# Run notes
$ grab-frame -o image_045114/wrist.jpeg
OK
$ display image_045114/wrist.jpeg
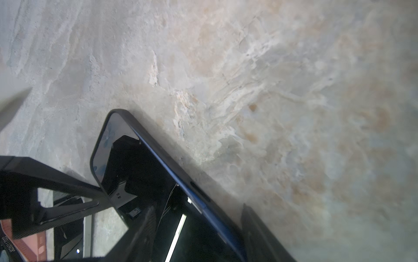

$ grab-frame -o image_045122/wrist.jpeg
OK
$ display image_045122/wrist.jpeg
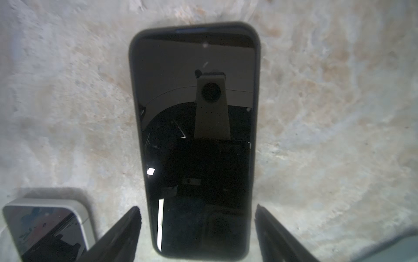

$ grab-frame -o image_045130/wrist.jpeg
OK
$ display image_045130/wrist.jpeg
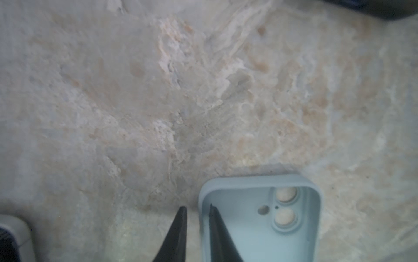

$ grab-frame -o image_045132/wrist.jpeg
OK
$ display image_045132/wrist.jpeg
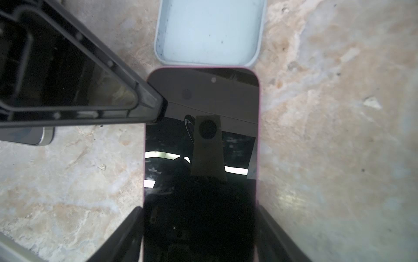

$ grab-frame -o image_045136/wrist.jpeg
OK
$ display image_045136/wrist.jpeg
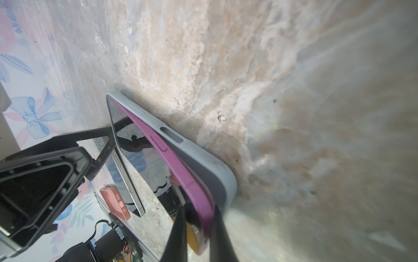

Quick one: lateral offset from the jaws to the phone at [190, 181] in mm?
3 to the left
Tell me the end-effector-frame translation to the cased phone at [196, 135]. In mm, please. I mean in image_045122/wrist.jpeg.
0 to the right / 41 up / 25 forward
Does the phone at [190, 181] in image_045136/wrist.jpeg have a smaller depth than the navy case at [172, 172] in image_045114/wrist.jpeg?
yes
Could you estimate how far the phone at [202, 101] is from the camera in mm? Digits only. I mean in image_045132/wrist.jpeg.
98
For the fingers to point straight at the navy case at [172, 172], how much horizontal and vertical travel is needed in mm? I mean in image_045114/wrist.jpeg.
18 to the left / 13 up
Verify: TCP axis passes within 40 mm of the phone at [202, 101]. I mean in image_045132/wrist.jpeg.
no
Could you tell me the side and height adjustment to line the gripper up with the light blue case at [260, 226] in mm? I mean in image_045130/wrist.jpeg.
45 to the right / 16 down
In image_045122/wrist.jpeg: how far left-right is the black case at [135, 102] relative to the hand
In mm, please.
41 to the left
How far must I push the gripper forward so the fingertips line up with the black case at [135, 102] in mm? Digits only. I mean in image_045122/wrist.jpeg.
35
